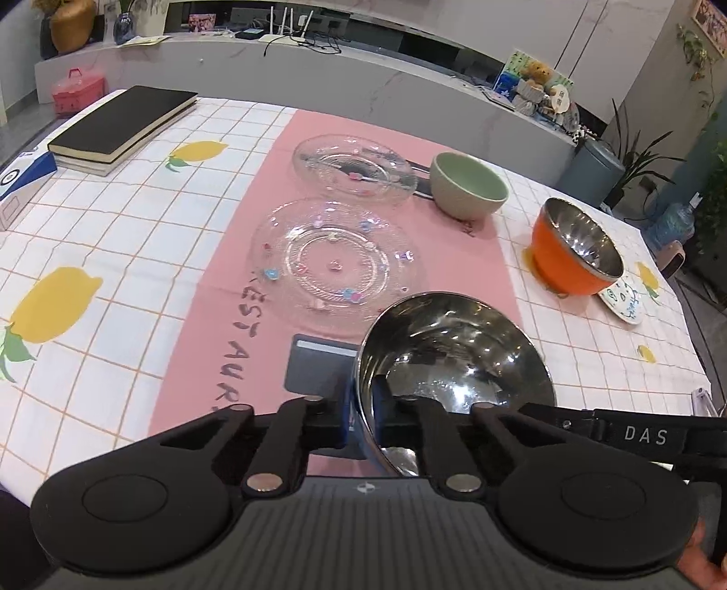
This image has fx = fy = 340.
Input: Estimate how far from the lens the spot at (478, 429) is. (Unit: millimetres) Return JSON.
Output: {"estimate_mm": 89}
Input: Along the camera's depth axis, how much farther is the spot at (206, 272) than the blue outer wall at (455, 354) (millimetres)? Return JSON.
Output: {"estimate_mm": 50}
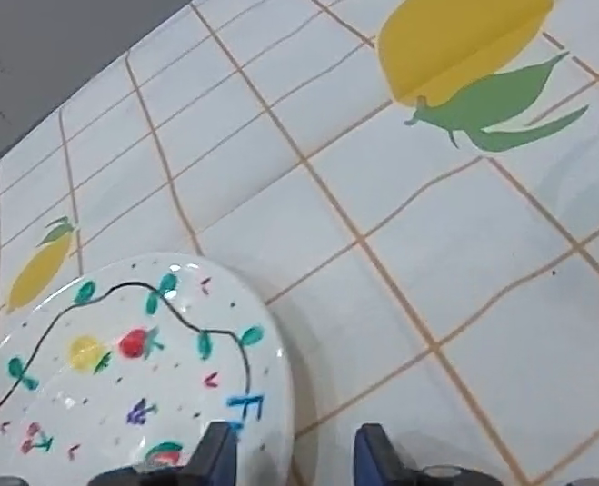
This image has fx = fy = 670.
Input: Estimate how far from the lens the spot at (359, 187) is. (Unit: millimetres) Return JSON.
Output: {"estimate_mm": 231}
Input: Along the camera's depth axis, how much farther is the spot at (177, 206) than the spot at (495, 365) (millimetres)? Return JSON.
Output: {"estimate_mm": 99}
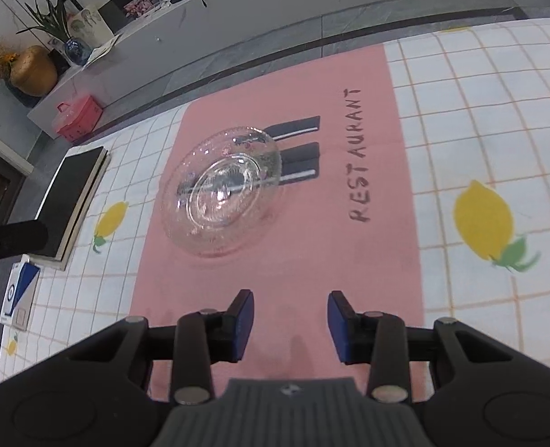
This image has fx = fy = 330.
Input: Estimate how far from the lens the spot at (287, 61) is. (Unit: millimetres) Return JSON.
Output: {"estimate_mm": 1160}
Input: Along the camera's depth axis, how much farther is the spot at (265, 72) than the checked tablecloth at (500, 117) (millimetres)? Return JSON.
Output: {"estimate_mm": 926}
